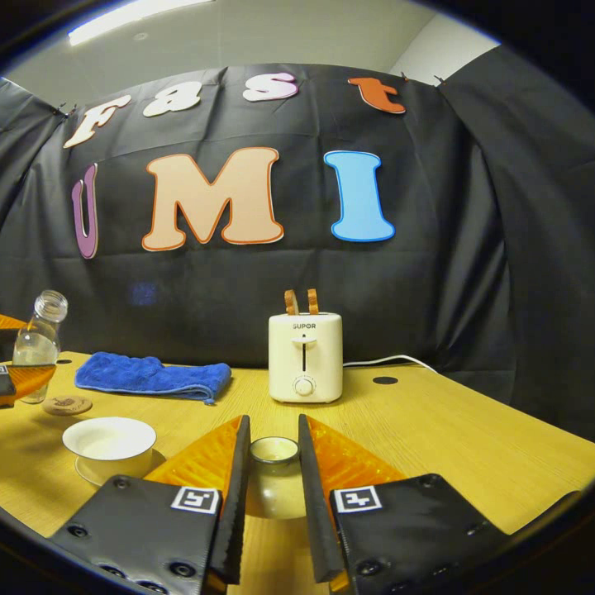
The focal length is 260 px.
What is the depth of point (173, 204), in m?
0.64
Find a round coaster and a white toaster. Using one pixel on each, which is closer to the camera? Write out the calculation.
Round coaster: pixel (73, 406), depth ≈ 31.2 cm
White toaster: pixel (304, 333), depth ≈ 42.2 cm
Depths: 31.2 < 42.2
Closer: round coaster
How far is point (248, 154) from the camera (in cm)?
63.3
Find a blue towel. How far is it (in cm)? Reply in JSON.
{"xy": [113, 373], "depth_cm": 48.2}
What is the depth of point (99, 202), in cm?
64.0
